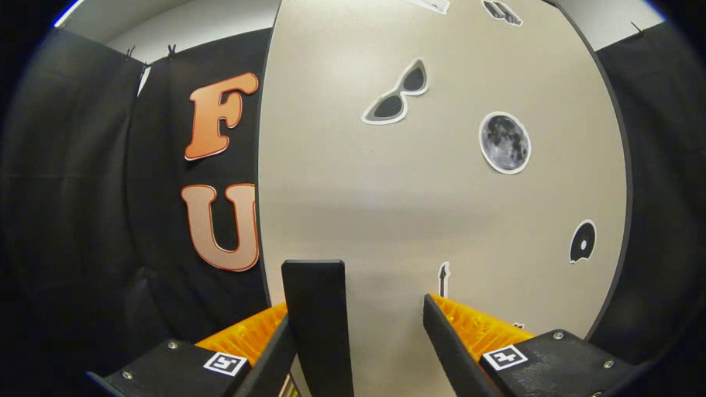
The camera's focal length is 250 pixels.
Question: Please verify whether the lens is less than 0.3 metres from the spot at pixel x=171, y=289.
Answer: Nope

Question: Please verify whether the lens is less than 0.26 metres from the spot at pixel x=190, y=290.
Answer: Nope

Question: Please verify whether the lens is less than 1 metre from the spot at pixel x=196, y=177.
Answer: Yep

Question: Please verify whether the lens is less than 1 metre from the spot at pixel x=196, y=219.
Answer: Yep

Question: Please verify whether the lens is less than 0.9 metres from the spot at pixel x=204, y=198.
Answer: Yep

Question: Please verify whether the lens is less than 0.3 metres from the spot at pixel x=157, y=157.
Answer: Nope

